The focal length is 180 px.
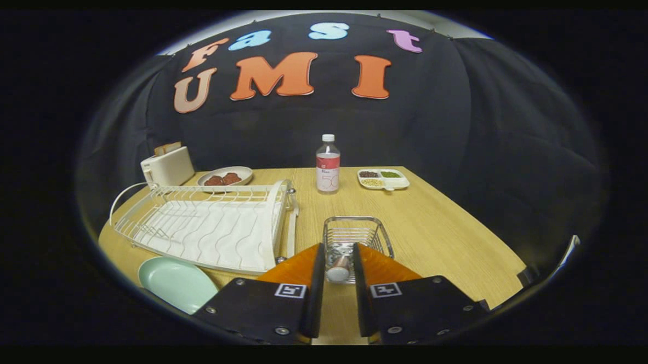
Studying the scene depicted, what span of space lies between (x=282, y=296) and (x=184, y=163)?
2.366 feet

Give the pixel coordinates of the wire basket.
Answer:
[358,239]

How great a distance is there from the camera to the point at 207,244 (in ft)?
0.957

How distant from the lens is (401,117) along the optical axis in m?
0.646

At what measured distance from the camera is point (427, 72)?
533 mm

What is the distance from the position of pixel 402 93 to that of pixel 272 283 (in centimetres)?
78.4

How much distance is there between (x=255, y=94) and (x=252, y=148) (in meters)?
0.260

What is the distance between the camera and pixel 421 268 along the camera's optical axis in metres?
0.237

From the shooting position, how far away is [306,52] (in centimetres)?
51.2

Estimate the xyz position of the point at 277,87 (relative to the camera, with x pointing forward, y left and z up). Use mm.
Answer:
(583, 180, 420)

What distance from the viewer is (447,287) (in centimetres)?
5.7

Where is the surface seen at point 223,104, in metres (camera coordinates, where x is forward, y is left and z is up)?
(0.602, 0.427, 0.375)

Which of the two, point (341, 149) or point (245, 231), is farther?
point (341, 149)

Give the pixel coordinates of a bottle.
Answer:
[328,169]

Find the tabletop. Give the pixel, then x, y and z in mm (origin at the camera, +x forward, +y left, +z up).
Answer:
(443, 232), at (315, -261, -128)

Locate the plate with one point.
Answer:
[176, 284]

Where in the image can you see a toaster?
[166,166]

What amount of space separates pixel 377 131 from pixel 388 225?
47.8cm

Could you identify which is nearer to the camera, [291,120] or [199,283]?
[199,283]

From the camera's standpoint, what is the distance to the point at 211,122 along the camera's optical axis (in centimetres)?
64.0

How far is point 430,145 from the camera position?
69.7cm

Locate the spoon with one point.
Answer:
[338, 270]

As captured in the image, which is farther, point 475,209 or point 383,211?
point 475,209
